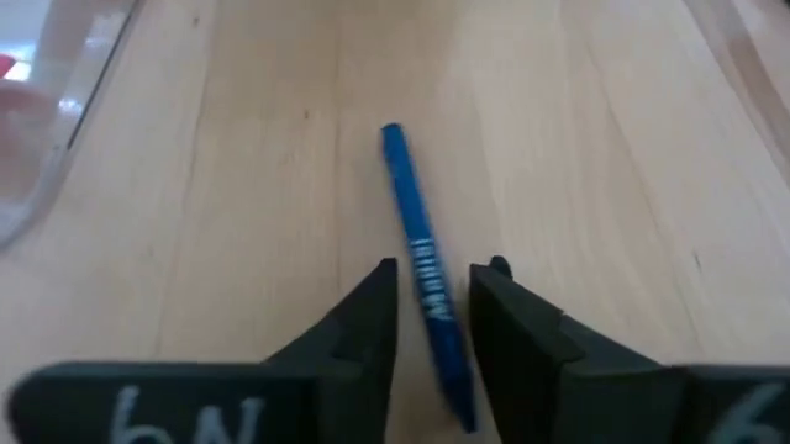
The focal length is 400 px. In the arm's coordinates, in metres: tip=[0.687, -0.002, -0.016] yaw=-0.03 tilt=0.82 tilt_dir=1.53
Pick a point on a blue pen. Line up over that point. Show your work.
Blue pen: pixel (424, 271)
Going straight down, the gripper lands at: (436, 289)
Error right in the picture ≈ -0.005 m
Error up in the picture ≈ -0.004 m
Picture right, in the arm's axes = (cos(yaw), sin(yaw)) = (cos(-0.03), sin(-0.03)) = (1.000, -0.030)
Picture up, in the arm's axes = (-sin(yaw), cos(yaw)) = (0.030, 1.000)
Move = error right · picture right + error up · picture up = -0.005 · (1.000, -0.030) + (-0.004) · (0.030, 1.000) = (-0.005, -0.004) m
Target = tip + move = (0.687, -0.002) + (-0.005, -0.004) = (0.682, -0.006) m
Length of the move = √((-0.005)² + (-0.004)²) = 0.006 m
Lined up to begin with (within 0.02 m)? 0.006 < 0.02, so yes
